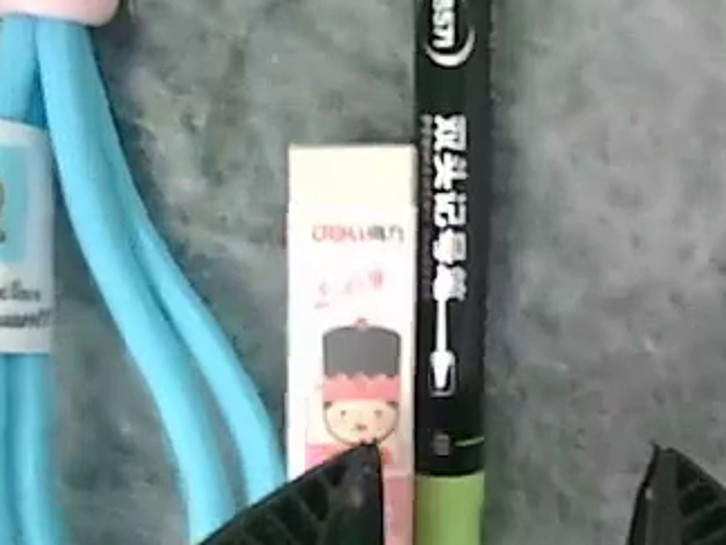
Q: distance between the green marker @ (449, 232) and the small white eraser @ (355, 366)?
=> About 2.1 centimetres, straight-line.
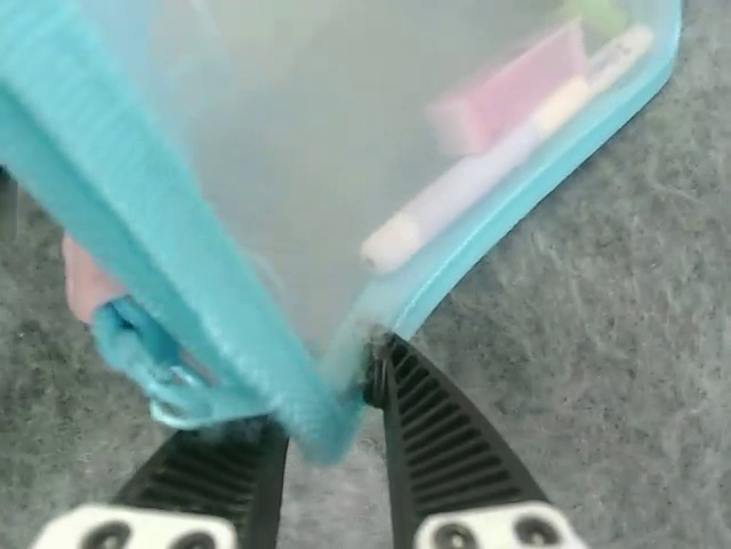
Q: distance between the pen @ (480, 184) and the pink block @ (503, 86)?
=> About 3.4 centimetres, straight-line.
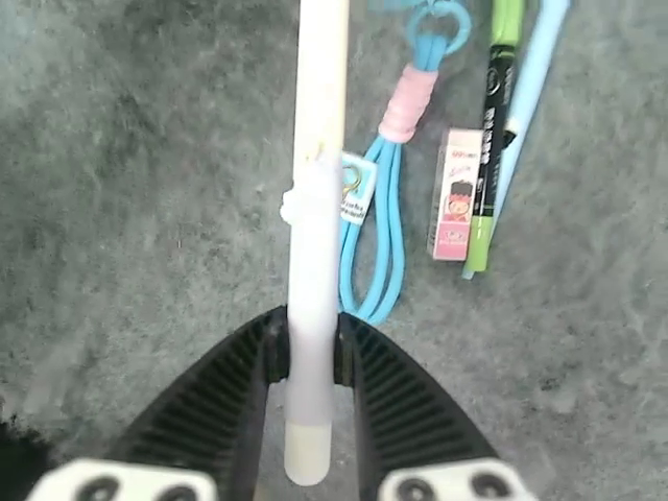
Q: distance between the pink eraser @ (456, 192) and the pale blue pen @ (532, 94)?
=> About 5.6 centimetres, straight-line.
